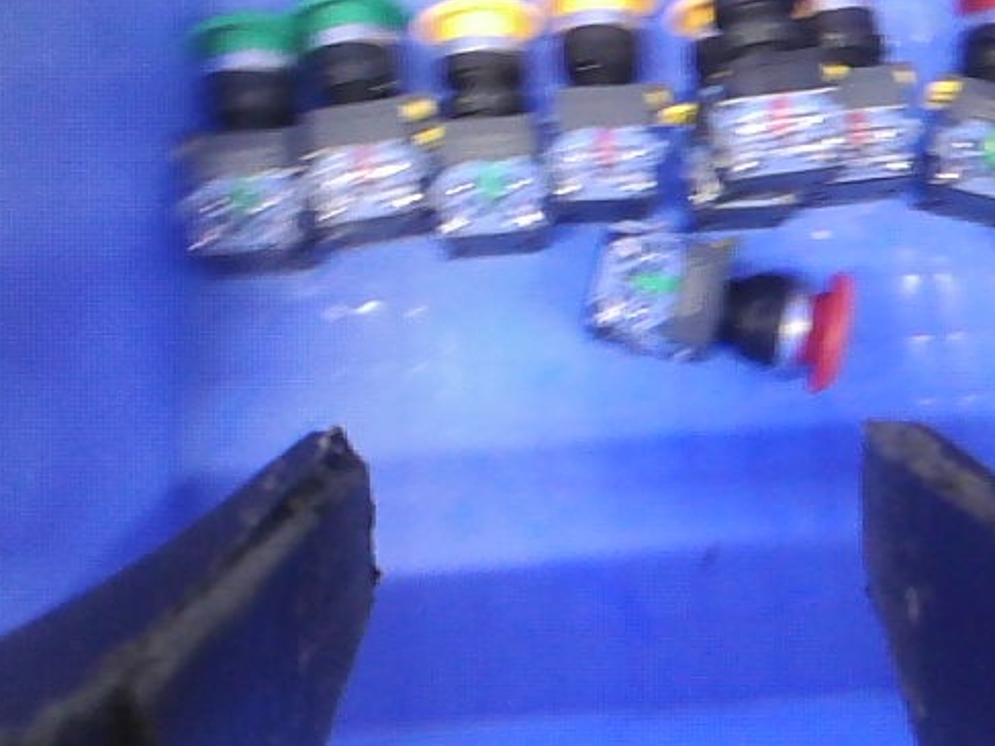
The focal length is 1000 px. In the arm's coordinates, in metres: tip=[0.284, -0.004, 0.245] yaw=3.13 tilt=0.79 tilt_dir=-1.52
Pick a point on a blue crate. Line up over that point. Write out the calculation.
Blue crate: at (624, 614)
Going straight down, the gripper lands at: (624, 661)
Offset right in the image ≈ 0.000 m
Offset up in the image ≈ 0.012 m
Image right, in the arm's axes = (cos(yaw), sin(yaw)) = (cos(3.13), sin(3.13)) = (-1.000, 0.012)
Image up, in the arm's axes = (-sin(yaw), cos(yaw)) = (-0.012, -1.000)
Move = offset right * image right + offset up * image up = 0.000 * (-1.000, 0.012) + 0.012 * (-0.012, -1.000) = (0.000, -0.012) m
Goal = tip + move = (0.284, -0.004) + (0.000, -0.012) = (0.284, -0.016) m
Distance to move = sqrt(0.000^2 + (-0.012)^2) = 0.012 m
Lined up already (within 0.02 m)? 0.012 < 0.02, so yes
